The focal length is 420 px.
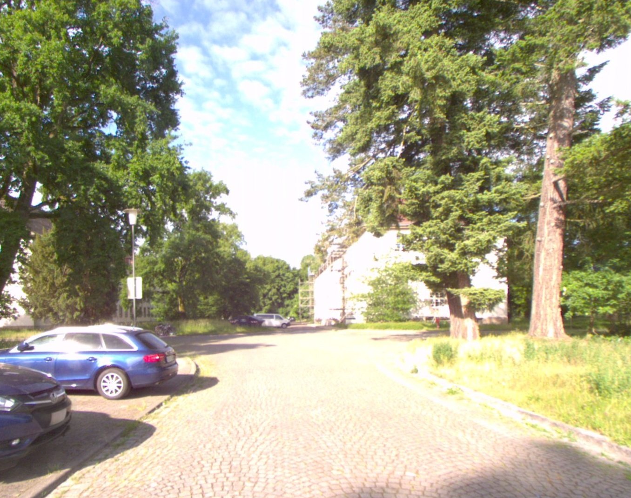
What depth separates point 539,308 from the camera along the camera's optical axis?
52.8 ft

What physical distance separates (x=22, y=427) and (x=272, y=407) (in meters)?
4.56

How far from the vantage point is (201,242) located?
57.8 m

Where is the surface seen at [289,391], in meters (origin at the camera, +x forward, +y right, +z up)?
(9.21, -0.61, -3.23)

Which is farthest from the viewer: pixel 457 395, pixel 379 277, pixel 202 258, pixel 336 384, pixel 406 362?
pixel 202 258

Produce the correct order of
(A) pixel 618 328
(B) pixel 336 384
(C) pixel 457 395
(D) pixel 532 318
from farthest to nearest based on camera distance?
(A) pixel 618 328, (D) pixel 532 318, (B) pixel 336 384, (C) pixel 457 395

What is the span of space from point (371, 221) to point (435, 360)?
805cm

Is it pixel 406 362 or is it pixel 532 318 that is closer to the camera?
pixel 406 362

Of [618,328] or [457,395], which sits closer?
[457,395]

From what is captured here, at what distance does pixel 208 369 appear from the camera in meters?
13.4

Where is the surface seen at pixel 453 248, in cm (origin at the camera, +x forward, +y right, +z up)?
(1643, 501, -9)

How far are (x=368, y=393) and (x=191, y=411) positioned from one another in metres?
3.91

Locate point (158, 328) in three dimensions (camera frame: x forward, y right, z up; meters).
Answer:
(41.80, -16.34, -8.21)

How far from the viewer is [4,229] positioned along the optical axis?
19.7 metres

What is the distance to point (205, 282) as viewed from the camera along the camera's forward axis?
185 feet

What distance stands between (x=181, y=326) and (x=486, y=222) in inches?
1471

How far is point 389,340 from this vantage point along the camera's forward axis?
27.3m

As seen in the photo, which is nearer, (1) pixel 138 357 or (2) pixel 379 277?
(1) pixel 138 357

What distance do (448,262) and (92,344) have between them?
12.2 meters

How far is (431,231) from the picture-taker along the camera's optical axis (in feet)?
53.5

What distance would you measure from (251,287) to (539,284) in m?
58.7

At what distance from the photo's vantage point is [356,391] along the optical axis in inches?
362

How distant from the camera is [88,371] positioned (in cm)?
767
